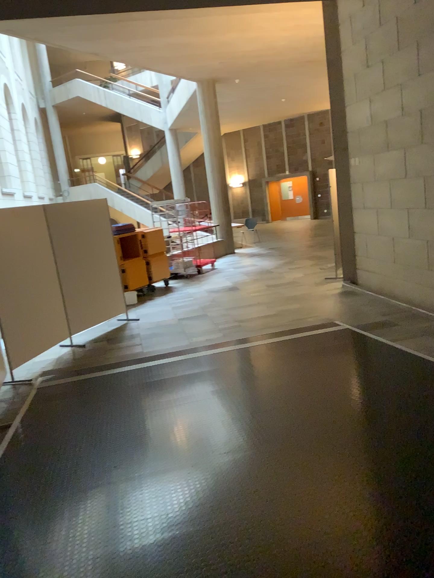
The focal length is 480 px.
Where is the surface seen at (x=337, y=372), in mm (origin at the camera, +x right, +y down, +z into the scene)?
(1035, 743, 4176)

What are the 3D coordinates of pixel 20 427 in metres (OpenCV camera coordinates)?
(-1.68, 1.19, 4.09)

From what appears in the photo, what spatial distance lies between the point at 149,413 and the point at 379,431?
5.77 ft

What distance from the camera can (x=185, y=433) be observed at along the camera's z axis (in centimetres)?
334

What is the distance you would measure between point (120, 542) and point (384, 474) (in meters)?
1.39

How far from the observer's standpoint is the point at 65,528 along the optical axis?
96.1 inches

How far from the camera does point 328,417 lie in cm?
329

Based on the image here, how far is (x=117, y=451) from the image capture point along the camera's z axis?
3.22 metres

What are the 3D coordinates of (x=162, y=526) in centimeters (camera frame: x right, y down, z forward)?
(-27, 117, 234)

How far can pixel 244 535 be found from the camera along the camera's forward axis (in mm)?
2191

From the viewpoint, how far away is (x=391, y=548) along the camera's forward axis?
2.00 meters

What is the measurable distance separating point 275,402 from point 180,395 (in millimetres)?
874

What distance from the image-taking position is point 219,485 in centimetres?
263

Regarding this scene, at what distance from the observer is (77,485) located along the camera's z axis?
2.85m

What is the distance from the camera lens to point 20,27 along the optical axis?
3.27 metres

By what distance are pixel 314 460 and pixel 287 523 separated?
58 cm
